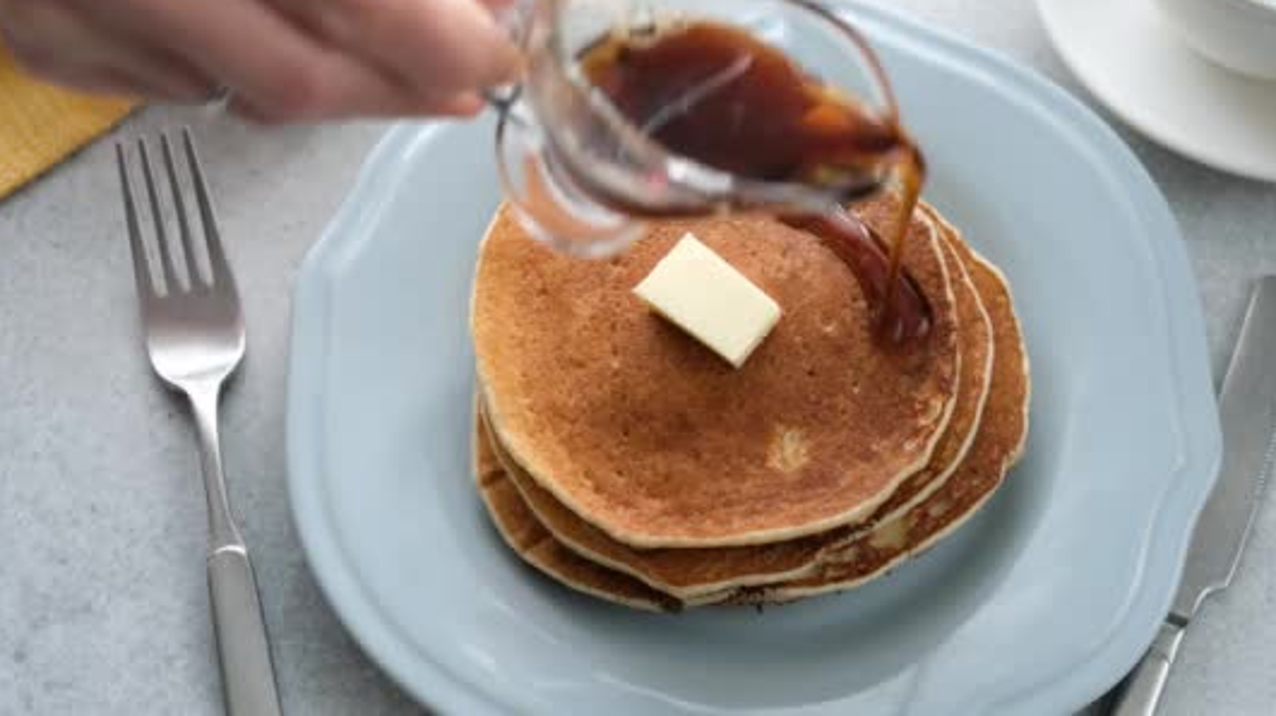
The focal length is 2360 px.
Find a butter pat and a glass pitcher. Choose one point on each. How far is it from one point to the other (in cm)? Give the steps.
Butter pat: at (710, 301), depth ≈ 59.0 cm
Glass pitcher: at (616, 157), depth ≈ 48.2 cm
Gap across the image ≈ 3.5 cm
Depth gap = 59.0 - 48.2 = 10.8 cm
Distance = √(gap across the image² + depth gap²) = √(3.5² + 10.8²) = 11.4 cm
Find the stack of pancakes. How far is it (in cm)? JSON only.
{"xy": [726, 436], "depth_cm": 59.0}
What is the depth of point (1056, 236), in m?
0.62
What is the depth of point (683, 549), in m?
0.58
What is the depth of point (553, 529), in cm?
58.4
